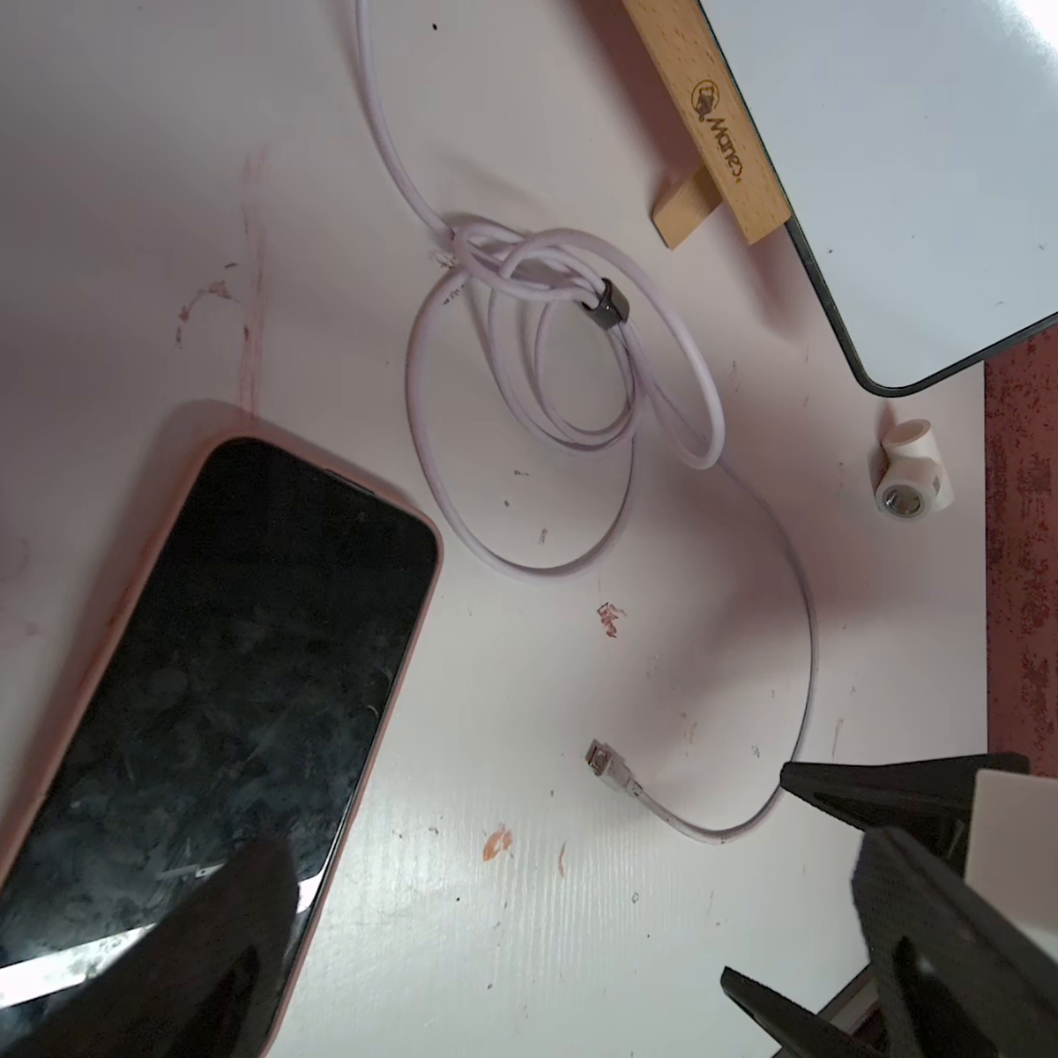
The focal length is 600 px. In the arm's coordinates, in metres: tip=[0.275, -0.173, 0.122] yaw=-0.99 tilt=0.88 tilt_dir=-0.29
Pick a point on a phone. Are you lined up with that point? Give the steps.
Phone: pixel (233, 714)
Where the gripper would land if lowered straight down: (333, 727)
Gap right in the image ~ -0.026 m
Gap up in the image ~ 0.008 m
Image right, in the arm's axes = (cos(yaw), sin(yaw)) = (cos(-0.99), sin(-0.99)) = (0.549, -0.836)
Image up, in the arm's axes = (-sin(yaw), cos(yaw)) = (0.836, 0.549)
Move = gap right * image right + gap up * image up = -0.026 * (0.549, -0.836) + 0.008 * (0.836, 0.549) = (-0.008, 0.026) m
New position = tip + move = (0.275, -0.173) + (-0.008, 0.026) = (0.267, -0.147) m
Length of the move = sqrt((-0.008)**2 + 0.026**2) = 0.027 m
Lined up (within 0.02 m)? 0.027 >= 0.02, so no
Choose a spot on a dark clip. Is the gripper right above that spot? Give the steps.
Dark clip: pixel (609, 314)
Where the gripper would land if lowered straight down: (333, 727)
Gap right in the image ~ 0.106 m
Gap up in the image ~ 0.137 m
Image right, in the arm's axes = (cos(yaw), sin(yaw)) = (cos(-0.99), sin(-0.99)) = (0.549, -0.836)
Image up, in the arm's axes = (-sin(yaw), cos(yaw)) = (0.836, 0.549)
Move = gap right * image right + gap up * image up = 0.106 * (0.549, -0.836) + 0.137 * (0.836, 0.549) = (0.173, -0.013) m
New position = tip + move = (0.275, -0.173) + (0.173, -0.013) = (0.448, -0.186) m
Length of the move = sqrt(0.173**2 + (-0.013)**2) = 0.173 m
Lined up (within 0.02 m)? 0.173 >= 0.02, so no
